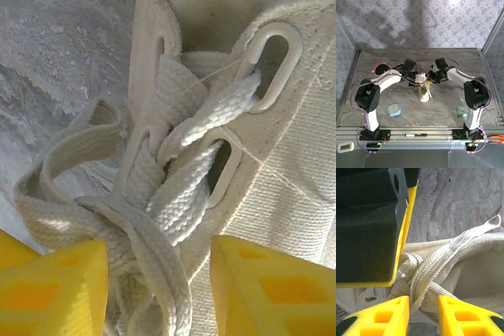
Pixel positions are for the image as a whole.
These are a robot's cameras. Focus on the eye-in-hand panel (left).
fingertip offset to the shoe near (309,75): 3.6 cm to the right / 4.2 cm up / 1.6 cm forward
